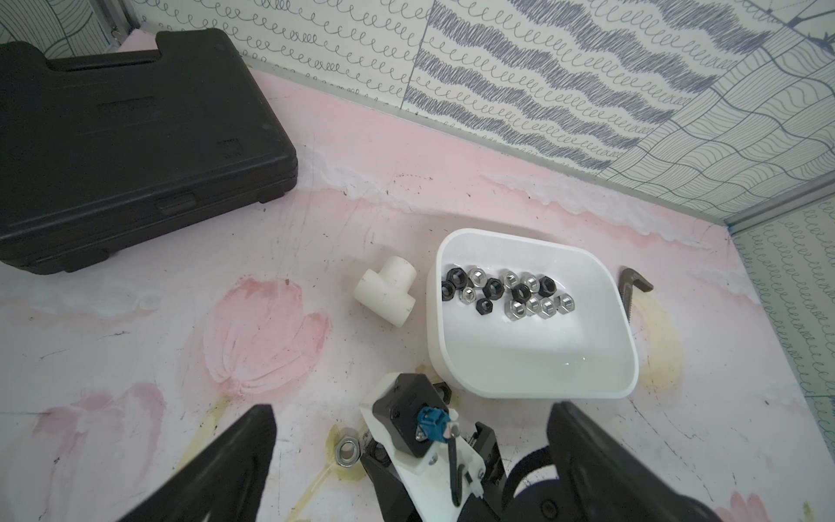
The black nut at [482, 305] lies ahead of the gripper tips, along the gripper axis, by 24 cm.
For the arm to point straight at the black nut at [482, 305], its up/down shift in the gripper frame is 13 cm down.
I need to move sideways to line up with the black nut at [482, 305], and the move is 9 cm to the right.
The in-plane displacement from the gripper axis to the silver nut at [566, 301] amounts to 21 cm to the right and 15 cm down.
